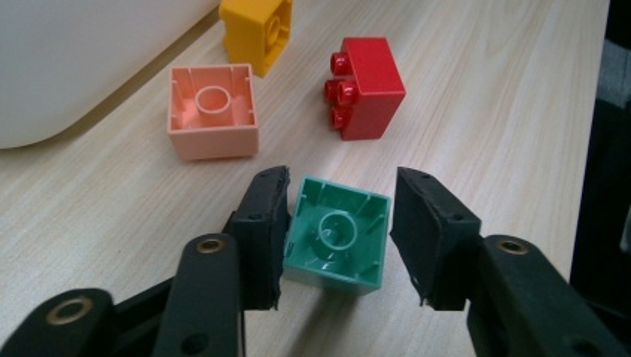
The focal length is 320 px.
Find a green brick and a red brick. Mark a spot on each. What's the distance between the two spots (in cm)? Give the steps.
Green brick: at (338, 240), depth ≈ 10.5 cm
Red brick: at (365, 84), depth ≈ 12.4 cm
Gap in the image plane ≈ 5.7 cm
Depth gap = 12.4 − 10.5 = 1.9 cm
Distance = √(gap in the image plane² + depth gap²) = √(5.7² + 1.9²) = 6.0 cm
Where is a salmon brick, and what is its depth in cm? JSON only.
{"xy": [212, 112], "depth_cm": 11.8}
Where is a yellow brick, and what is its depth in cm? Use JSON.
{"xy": [256, 30], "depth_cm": 13.6}
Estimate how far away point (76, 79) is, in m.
0.113
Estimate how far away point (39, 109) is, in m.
0.107
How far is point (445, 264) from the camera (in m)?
0.070
